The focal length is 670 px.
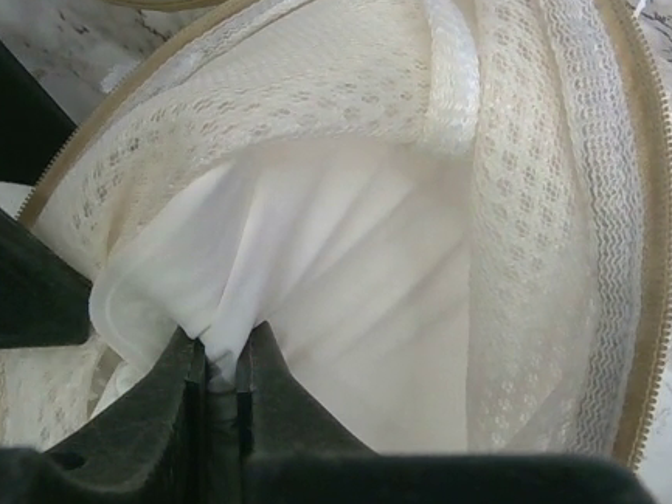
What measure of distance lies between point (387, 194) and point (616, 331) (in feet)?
0.151

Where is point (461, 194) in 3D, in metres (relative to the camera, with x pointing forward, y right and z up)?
(0.134, 0.024, 0.011)

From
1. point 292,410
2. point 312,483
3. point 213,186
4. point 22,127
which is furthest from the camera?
point 22,127

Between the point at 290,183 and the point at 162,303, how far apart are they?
3.2cm

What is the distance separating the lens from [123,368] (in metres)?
0.132

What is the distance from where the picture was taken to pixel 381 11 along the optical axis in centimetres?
13.4

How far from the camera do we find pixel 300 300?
13.3 cm

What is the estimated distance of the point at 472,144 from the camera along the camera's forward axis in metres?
0.124

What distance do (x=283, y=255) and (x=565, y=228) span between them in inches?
1.94

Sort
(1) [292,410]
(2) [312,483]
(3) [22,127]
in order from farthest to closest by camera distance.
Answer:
(3) [22,127] → (1) [292,410] → (2) [312,483]

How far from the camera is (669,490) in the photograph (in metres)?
0.234

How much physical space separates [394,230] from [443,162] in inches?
0.64

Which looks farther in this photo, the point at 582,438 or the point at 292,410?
the point at 582,438

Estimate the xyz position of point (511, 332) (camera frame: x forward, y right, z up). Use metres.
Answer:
(0.123, 0.030, -0.014)

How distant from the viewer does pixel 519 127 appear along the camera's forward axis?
0.390 ft

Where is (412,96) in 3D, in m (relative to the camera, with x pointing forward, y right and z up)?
(0.123, 0.013, 0.028)

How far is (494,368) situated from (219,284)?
0.052 meters

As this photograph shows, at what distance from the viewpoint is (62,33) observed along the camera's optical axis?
0.697ft

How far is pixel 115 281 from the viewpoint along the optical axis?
121 mm

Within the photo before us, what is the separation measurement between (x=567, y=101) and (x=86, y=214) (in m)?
0.089

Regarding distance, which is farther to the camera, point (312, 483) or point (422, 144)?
point (422, 144)

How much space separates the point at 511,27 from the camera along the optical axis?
12.2 centimetres

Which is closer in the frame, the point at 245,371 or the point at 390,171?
the point at 245,371
